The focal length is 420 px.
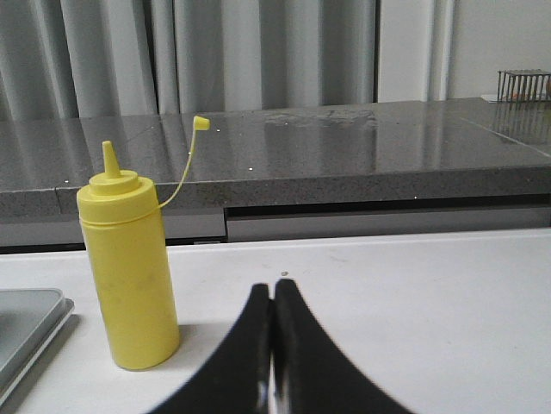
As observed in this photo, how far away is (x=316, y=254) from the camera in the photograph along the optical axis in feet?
1.844

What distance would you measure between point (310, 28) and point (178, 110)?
1.347 feet

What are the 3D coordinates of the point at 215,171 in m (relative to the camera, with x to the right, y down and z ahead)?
(-0.084, -0.038, 0.622)

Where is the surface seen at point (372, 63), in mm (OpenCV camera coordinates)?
(265, -356, 1137)

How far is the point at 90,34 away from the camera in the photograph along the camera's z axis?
1111 mm

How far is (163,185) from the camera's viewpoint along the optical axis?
0.583 meters

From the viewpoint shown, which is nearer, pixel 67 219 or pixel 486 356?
pixel 486 356

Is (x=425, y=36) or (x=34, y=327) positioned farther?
(x=425, y=36)

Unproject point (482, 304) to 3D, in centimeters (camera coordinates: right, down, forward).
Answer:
(21.6, 11.1, 44.1)

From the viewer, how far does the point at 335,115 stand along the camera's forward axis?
0.997 m

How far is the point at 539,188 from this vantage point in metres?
0.566

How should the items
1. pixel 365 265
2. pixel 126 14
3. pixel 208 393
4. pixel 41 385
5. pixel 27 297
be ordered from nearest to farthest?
pixel 208 393, pixel 41 385, pixel 27 297, pixel 365 265, pixel 126 14

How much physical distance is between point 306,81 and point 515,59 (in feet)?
1.752

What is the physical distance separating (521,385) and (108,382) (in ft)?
1.119

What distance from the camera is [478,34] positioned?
3.514 ft

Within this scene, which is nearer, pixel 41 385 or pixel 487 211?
pixel 41 385

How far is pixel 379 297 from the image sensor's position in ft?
1.520

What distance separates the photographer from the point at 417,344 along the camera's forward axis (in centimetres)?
39.2

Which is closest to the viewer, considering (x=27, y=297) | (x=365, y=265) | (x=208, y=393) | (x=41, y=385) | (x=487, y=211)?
(x=208, y=393)

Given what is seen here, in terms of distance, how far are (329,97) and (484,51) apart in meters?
0.402

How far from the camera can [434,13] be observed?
1.050m

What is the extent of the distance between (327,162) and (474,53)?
0.701 m

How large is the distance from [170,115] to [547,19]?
0.986 metres
